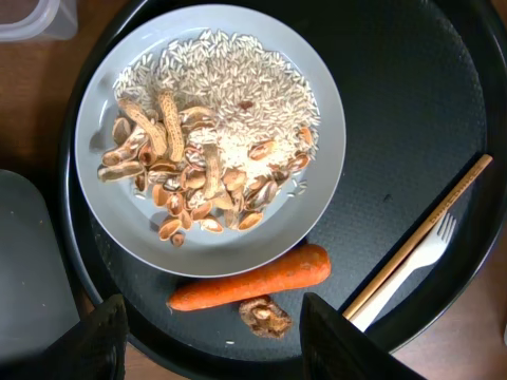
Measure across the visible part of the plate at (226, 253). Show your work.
Actual span ≈ 18.5 cm
Edges: (75, 140), (344, 140)
Span in pixels = 344 − 75 = 269 px
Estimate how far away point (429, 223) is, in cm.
29.8
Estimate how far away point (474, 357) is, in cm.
37.1
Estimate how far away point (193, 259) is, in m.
0.26
